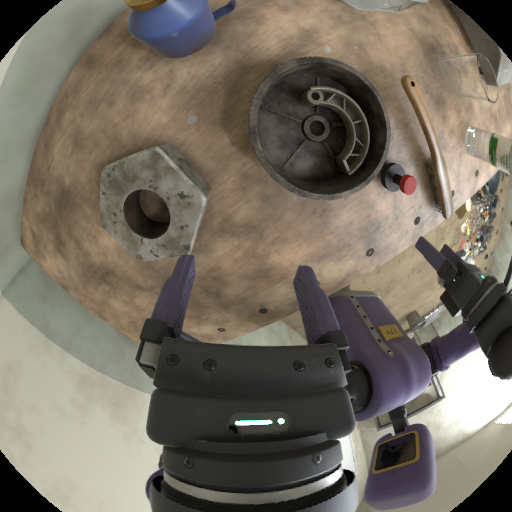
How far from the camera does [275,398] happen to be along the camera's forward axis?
5.0 cm

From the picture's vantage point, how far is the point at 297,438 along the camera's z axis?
0.119 ft

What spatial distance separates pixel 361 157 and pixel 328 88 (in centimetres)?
8.8

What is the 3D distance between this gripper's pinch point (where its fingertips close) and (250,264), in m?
0.184

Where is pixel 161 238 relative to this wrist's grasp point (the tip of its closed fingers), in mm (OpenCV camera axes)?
(-113, -31, 94)

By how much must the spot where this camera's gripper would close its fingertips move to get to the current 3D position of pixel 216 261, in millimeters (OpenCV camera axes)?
(-57, 0, 176)

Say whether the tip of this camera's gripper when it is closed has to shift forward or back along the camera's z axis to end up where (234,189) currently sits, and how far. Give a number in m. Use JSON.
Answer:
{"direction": "forward", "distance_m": 0.108}

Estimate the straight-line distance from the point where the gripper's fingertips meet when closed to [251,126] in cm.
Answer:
13.1

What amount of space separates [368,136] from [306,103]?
79 mm

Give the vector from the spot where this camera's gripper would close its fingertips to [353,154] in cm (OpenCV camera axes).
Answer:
(12.0, -12.7, 5.4)

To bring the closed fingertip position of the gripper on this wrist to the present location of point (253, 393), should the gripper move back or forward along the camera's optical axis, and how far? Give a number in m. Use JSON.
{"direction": "back", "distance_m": 0.079}

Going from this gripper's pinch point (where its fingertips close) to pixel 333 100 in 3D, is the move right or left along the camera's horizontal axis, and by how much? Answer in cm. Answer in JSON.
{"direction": "right", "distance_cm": 9.1}

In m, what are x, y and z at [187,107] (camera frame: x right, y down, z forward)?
(-0.080, -0.174, 0.170)

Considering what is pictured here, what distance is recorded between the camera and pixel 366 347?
300mm

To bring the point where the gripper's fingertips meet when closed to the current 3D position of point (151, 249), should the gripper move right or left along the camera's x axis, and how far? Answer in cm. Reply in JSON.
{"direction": "left", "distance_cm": 13.3}

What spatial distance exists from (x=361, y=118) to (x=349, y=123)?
0.65 inches

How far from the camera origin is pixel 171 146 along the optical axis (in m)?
0.189

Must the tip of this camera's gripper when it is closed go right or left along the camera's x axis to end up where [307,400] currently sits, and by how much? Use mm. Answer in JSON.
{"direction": "right", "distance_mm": 23}

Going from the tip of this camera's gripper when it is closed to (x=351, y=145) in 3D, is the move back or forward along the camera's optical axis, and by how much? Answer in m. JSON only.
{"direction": "forward", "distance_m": 0.049}

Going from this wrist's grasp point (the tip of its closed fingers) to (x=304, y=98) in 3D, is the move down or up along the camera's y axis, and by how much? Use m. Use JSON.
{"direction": "up", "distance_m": 0.177}
